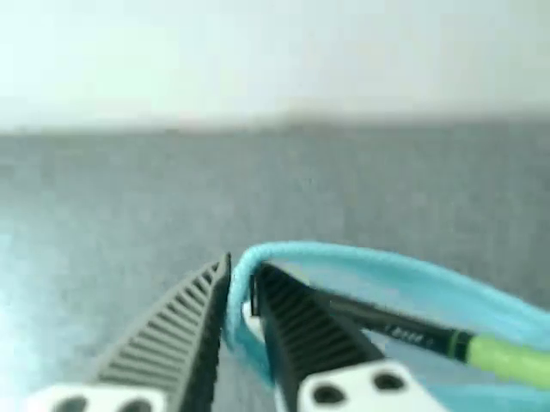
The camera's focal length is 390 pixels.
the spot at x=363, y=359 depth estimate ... 8 cm
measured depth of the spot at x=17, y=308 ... 32 cm
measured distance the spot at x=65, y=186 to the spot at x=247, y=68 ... 23 cm
